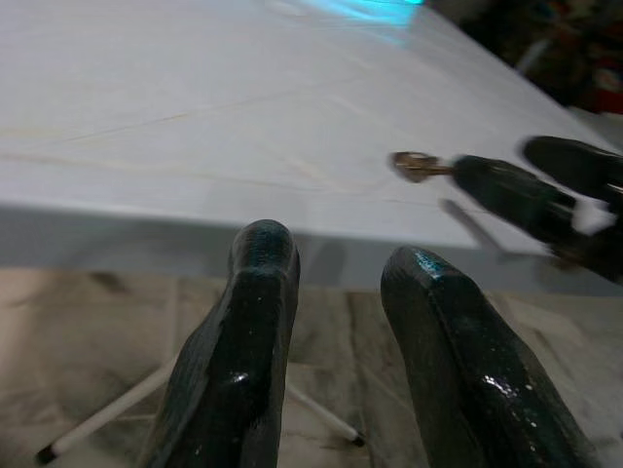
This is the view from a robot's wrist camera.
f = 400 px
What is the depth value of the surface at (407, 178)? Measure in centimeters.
26.6 centimeters

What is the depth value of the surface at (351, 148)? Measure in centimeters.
27.6 centimeters

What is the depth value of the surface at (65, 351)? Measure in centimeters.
83.0 centimeters

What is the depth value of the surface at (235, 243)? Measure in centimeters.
10.2 centimeters

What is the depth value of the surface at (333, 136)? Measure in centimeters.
28.3 centimeters

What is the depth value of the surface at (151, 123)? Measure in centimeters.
23.2 centimeters

